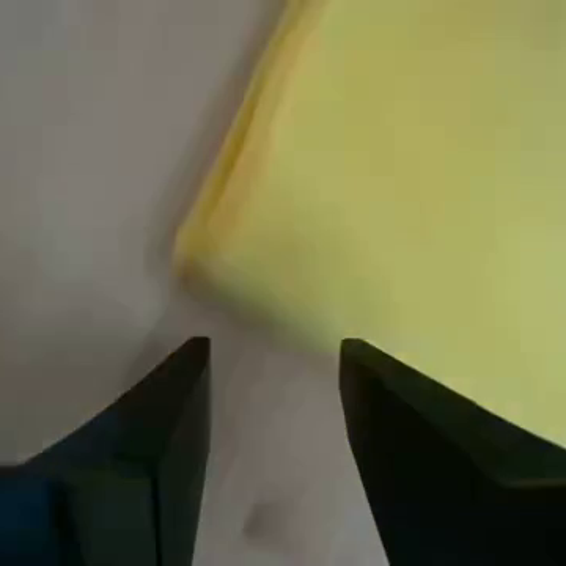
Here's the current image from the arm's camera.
**Question:** Per the end effector's camera, does it need to go up or down to point at the yellow microfiber towel at pixel (458,211)? Answer in a sentence.
**Answer:** Going by the hand-eye camera, the hand must shift toward the yellow microfiber towel at pixel (458,211) up.

**Question:** Should the hand be moved left or right to match up with the yellow microfiber towel at pixel (458,211)? Answer in a sentence.
**Answer:** The yellow microfiber towel at pixel (458,211) is positioned to the gripper's right.

**Question:** What's the approach distance from the fingertips to the yellow microfiber towel at pixel (458,211)? Answer in a sentence.
**Answer:** The yellow microfiber towel at pixel (458,211) lies ahead of the gripper tips, along the gripper axis, by 0.07 m.

